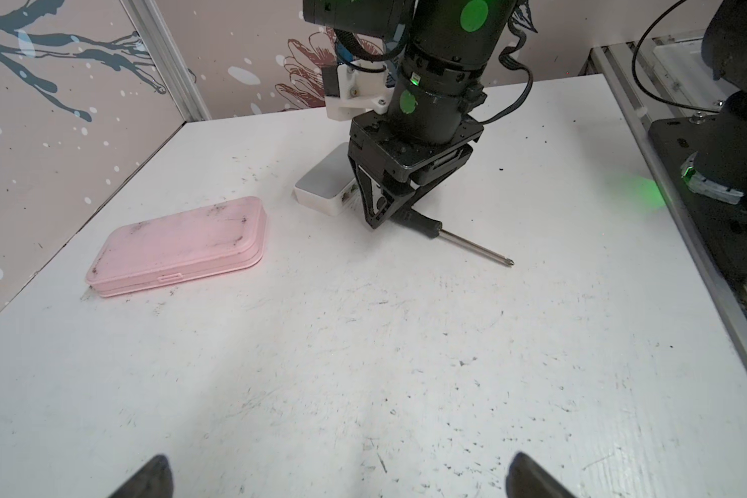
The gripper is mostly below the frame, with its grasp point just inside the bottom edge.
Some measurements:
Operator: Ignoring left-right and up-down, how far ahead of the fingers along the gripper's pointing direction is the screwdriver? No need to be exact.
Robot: 0.27 m.
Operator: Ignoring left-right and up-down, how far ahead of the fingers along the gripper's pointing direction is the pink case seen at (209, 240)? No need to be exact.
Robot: 0.28 m.
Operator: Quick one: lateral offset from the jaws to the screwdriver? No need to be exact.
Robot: 0.08 m to the right.
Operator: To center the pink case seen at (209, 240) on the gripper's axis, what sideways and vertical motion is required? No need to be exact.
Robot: 0.13 m to the left, 0.04 m down.
